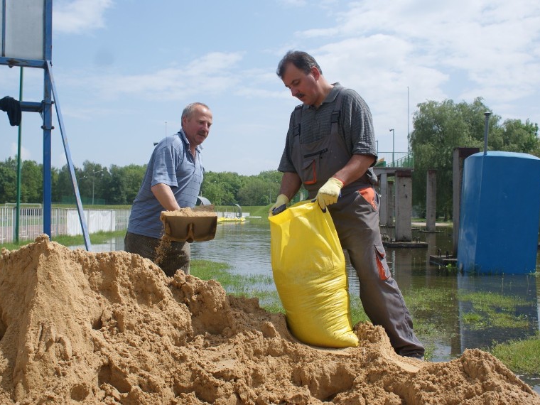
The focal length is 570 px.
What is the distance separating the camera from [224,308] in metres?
3.18

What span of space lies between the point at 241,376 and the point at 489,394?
1114 millimetres

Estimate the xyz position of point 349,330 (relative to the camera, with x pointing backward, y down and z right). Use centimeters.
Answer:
(-328, 74, 46)

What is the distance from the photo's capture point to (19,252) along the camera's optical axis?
290 centimetres

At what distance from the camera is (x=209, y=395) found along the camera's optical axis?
2648mm

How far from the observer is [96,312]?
289 centimetres

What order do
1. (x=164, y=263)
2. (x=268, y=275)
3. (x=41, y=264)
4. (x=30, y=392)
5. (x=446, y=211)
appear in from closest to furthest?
1. (x=30, y=392)
2. (x=41, y=264)
3. (x=164, y=263)
4. (x=268, y=275)
5. (x=446, y=211)

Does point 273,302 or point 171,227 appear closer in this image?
point 171,227

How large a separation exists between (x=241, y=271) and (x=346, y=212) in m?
6.88

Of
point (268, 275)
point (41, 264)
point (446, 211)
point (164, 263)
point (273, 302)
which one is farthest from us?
point (446, 211)

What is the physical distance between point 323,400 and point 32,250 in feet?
5.38

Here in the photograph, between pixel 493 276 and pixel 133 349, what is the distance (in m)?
7.74

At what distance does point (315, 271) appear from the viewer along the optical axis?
323cm

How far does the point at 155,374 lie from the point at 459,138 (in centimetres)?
3435

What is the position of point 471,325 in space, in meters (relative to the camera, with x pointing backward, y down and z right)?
(-5.58, 1.20, 1.97)

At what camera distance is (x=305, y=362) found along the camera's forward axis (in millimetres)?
2904

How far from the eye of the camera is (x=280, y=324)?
3.18 metres

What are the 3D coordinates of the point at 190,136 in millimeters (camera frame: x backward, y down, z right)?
(-4603, -540, -649)

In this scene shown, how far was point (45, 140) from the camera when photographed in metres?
6.97

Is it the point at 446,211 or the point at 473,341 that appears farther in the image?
the point at 446,211

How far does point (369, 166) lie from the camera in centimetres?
353

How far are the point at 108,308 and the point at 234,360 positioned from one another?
28.0 inches

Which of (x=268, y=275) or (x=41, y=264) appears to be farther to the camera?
(x=268, y=275)
